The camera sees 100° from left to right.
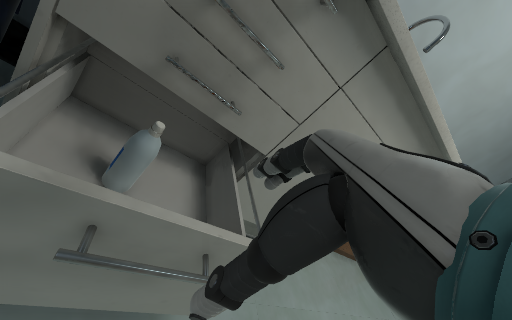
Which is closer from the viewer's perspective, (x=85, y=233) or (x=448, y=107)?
(x=85, y=233)

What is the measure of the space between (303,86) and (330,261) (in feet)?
4.732

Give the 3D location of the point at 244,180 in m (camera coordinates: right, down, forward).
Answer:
(-0.040, 0.071, 0.753)

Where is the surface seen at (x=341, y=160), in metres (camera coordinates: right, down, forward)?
(0.035, 0.000, 0.090)

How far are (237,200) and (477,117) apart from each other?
79.68 inches

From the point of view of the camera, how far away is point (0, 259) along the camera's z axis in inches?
10.30

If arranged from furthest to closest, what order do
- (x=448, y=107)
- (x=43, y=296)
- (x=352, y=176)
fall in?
(x=448, y=107) → (x=43, y=296) → (x=352, y=176)

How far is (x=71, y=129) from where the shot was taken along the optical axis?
1.837 ft

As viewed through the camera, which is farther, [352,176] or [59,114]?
[59,114]

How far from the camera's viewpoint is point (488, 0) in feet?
3.593

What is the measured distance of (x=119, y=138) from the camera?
2.154ft

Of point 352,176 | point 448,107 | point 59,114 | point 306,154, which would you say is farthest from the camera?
point 448,107

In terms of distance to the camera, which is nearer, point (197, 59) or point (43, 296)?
point (43, 296)

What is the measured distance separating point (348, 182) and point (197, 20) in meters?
0.486

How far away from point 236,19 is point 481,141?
7.815ft

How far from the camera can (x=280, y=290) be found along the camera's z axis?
39.57 inches

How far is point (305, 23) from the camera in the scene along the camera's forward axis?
478 mm

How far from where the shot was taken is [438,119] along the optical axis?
686 mm

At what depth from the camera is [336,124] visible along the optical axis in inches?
26.50

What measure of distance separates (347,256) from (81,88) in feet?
6.763

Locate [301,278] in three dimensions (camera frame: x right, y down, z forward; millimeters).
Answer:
(248, 647, 1187)

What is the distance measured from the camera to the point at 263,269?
95 millimetres

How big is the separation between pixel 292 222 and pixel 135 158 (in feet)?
1.580
